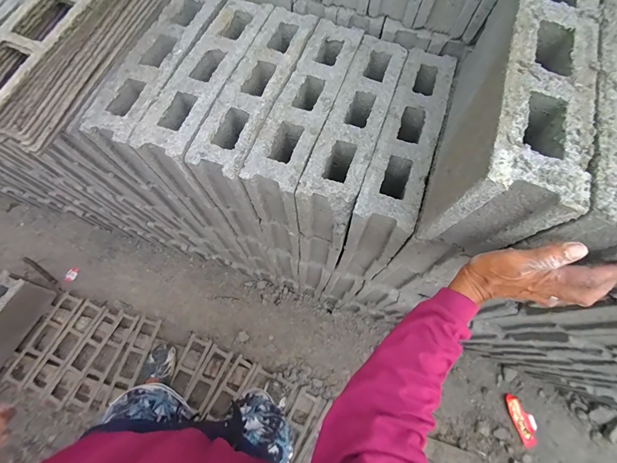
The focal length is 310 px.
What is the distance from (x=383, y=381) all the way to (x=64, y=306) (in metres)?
1.569

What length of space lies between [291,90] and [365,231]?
0.971 ft

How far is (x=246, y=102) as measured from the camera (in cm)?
55.4

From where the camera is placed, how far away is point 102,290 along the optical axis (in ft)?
4.749

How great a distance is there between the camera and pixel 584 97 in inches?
13.06

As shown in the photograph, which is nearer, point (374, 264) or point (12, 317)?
point (374, 264)

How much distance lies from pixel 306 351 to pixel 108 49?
1.236m

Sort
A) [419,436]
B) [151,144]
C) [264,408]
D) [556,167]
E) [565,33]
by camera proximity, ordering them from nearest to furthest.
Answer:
[556,167] → [419,436] → [565,33] → [151,144] → [264,408]

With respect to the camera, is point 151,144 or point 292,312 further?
point 292,312

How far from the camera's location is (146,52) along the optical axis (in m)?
0.604

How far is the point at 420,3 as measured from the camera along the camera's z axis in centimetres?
57.2

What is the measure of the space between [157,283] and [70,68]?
1146 mm

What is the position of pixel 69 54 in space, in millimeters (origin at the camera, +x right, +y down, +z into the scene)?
(-380, -281, 495)

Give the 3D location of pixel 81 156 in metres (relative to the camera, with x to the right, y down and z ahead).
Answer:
(-0.489, -0.161, 0.668)

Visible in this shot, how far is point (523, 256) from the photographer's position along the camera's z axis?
1.116 ft

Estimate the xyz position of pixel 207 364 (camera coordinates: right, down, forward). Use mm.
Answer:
(-421, 552, 1291)

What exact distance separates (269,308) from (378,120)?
1084 mm

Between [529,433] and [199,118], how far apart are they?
1689mm

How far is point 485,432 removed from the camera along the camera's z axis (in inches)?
50.97

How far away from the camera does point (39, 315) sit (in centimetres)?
133.0

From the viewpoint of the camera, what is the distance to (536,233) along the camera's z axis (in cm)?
34.8

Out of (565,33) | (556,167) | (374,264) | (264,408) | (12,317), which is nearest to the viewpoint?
(556,167)

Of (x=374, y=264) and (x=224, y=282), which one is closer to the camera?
(x=374, y=264)
